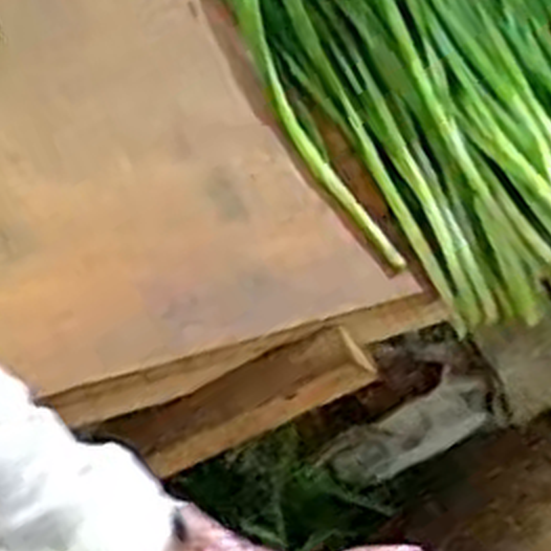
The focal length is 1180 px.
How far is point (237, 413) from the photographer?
1.668ft

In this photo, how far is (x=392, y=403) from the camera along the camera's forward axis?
0.86 meters

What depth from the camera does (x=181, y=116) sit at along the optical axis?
52.5 cm

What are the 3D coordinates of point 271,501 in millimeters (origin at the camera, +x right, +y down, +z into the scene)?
(-4, 150, 792)

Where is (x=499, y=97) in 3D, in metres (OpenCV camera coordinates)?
(0.092, -0.074, 0.502)

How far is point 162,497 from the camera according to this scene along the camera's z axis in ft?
1.01

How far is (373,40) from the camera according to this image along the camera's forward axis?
1.725ft

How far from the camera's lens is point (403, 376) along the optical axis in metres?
0.85

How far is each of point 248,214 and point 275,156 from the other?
0.112ft

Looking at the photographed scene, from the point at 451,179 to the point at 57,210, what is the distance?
0.16m

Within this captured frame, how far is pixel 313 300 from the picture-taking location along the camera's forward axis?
48.8 cm

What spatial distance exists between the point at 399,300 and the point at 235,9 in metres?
0.17

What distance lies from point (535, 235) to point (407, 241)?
2.08 inches

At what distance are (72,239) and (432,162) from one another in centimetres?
15.3

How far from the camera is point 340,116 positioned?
1.717 feet

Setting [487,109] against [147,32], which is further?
[147,32]

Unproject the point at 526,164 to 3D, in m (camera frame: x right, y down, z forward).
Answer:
(0.099, -0.044, 0.483)

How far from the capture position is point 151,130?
518 mm
